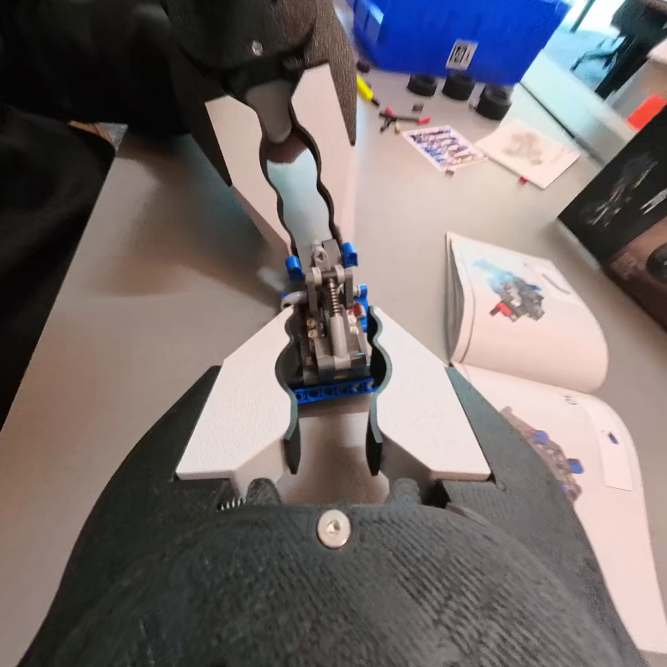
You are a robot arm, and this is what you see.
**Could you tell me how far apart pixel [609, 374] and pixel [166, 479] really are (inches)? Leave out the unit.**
11.4

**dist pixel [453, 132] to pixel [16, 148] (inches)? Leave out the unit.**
17.3

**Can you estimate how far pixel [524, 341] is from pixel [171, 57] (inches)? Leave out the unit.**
10.4

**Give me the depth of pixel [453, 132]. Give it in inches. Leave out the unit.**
14.7

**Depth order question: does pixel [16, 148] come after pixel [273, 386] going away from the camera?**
Yep.

